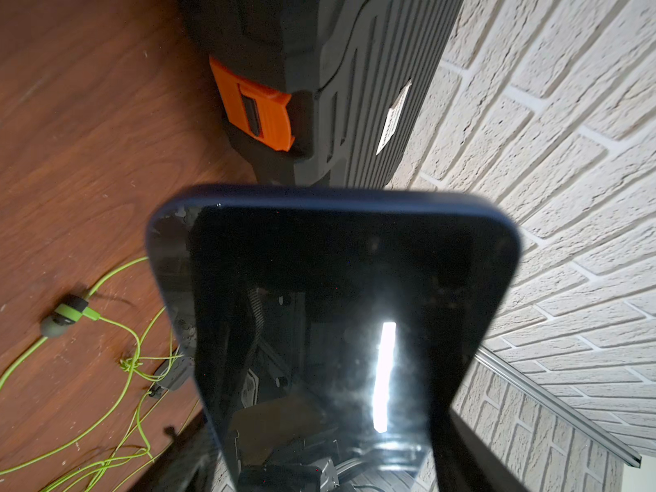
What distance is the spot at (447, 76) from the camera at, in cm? 38.5
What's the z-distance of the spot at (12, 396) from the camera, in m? 0.166
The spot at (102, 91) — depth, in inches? 5.1
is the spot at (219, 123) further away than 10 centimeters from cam yes
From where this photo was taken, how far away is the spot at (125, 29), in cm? 12.4
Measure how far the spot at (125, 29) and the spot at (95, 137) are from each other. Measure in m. 0.048
